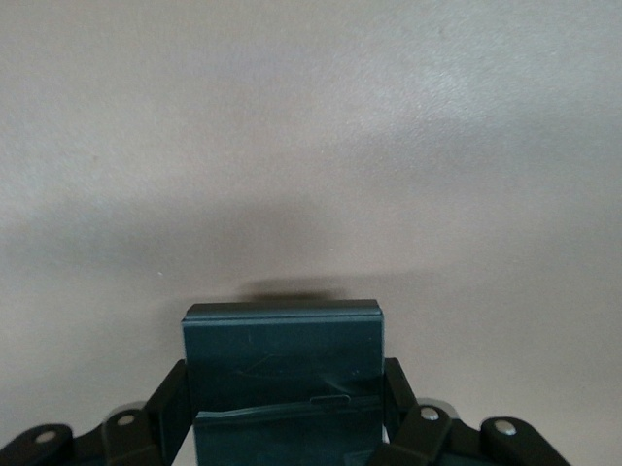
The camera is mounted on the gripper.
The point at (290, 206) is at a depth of 0.16 metres.
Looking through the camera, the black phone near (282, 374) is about 0.13 metres away.
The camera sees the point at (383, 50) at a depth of 0.15 metres.
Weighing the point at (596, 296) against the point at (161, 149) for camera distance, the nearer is the point at (161, 149).
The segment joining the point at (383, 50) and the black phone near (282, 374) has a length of 0.13 metres.
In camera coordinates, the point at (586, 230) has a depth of 0.17 metres.
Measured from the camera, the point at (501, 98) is 0.16 metres away.
